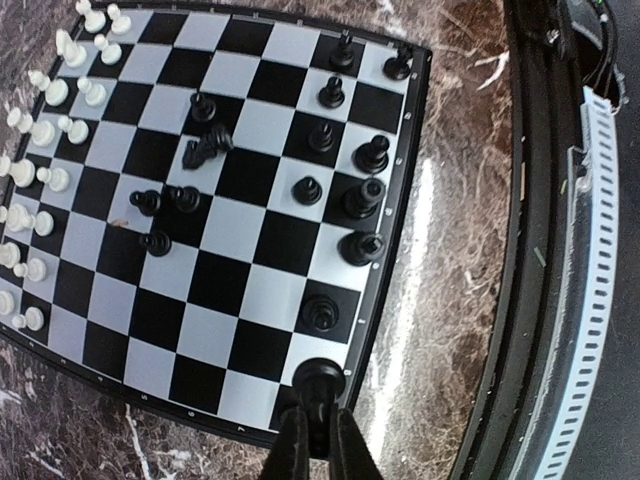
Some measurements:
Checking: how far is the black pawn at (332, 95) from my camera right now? 18.7 centimeters.
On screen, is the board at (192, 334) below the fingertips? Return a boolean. False.
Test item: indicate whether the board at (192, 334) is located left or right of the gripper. Left.
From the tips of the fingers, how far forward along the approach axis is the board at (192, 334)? 8.4 centimeters.
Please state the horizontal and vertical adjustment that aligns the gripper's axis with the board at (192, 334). Left: 7.1 centimeters, down: 3.6 centimeters.
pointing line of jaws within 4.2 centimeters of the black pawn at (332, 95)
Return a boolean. False
